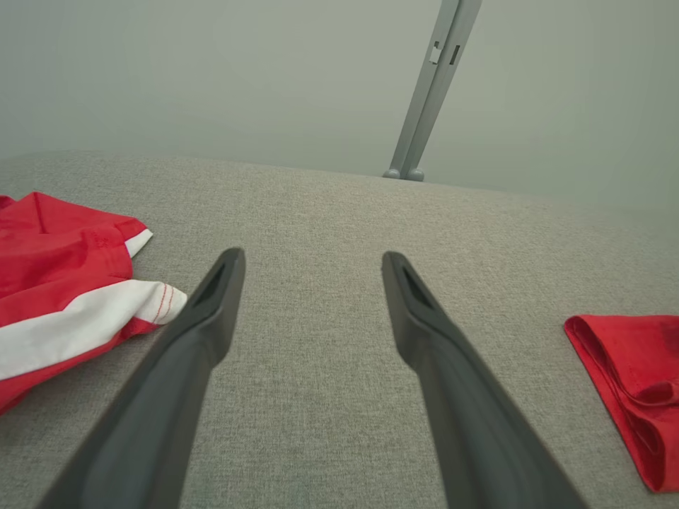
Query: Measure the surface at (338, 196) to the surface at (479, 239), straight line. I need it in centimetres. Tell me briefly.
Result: The surface at (479, 239) lies at a distance from the surface at (338, 196) of about 15.0 cm.
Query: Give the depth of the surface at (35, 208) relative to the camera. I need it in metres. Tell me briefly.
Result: Relative to the camera, the surface at (35, 208) sits at a depth of 0.228 m.
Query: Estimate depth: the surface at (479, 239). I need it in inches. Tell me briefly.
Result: The z-distance from the camera to the surface at (479, 239) is 14.2 in.
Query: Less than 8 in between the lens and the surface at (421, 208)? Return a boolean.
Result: False
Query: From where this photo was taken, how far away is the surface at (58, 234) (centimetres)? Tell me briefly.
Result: From the lens, the surface at (58, 234) is about 22.1 cm away.
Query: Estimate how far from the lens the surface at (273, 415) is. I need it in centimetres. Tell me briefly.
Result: Looking through the camera, the surface at (273, 415) is about 19.3 cm away.
